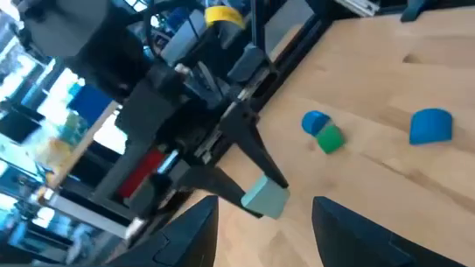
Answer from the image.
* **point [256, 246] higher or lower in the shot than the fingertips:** Lower.
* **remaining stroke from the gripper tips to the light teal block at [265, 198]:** 11.5 cm.
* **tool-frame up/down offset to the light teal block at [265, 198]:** Down 5.5 cm.
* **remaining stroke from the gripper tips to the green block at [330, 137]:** 27.6 cm.
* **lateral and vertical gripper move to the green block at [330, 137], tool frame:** Right 10.6 cm and down 4.6 cm.
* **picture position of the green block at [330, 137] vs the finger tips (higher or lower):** Higher.
